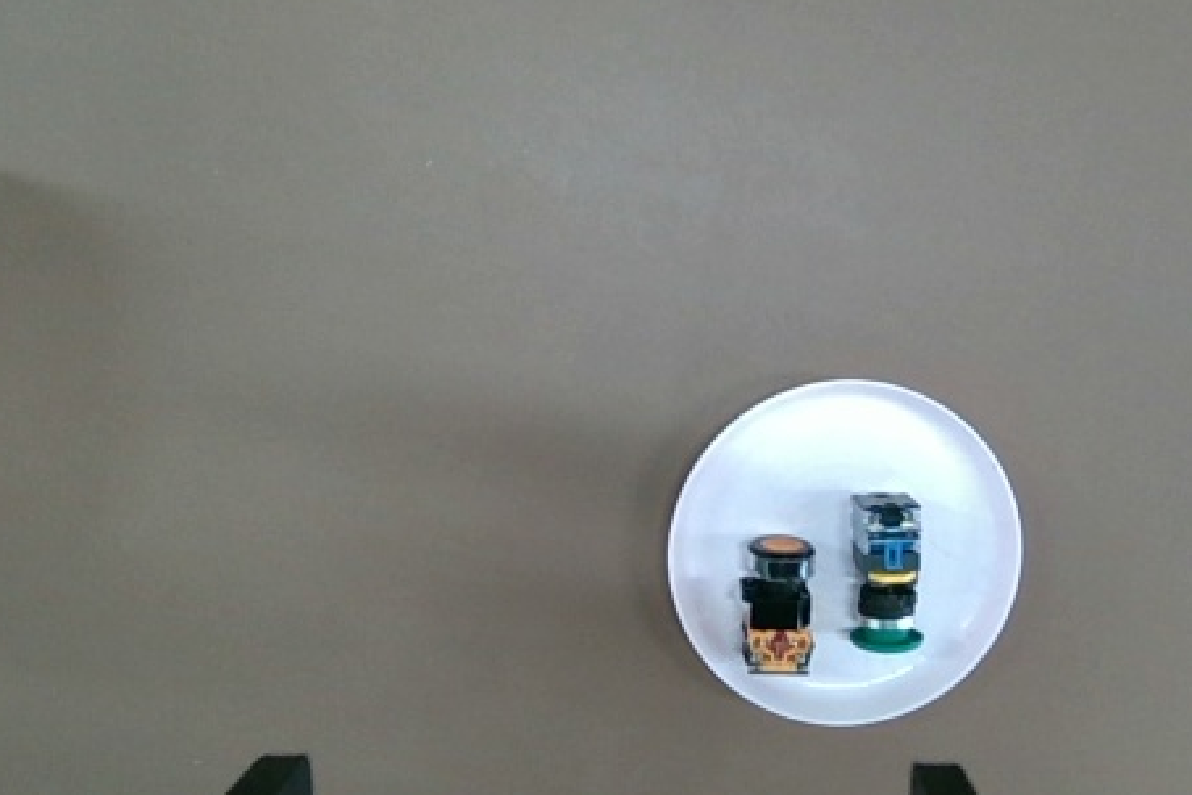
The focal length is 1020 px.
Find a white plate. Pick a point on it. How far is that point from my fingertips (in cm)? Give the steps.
Where the fingertips would meet: pixel (620, 788), depth ≈ 16.4 cm
White plate: pixel (790, 464), depth ≈ 53.6 cm
Ahead = object depth − fingertip depth = 53.6 − 16.4 = 37.2 cm
Right of the fingertips ≈ 6.5 cm
Down from the fingertips ≈ -3.5 cm
Straight-line distance = √(ahead² + right² + down²) = √(37.2² + 6.5² + (-3.5)²) = 37.9 cm
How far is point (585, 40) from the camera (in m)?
0.51
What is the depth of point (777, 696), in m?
0.54
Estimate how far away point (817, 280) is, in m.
0.53
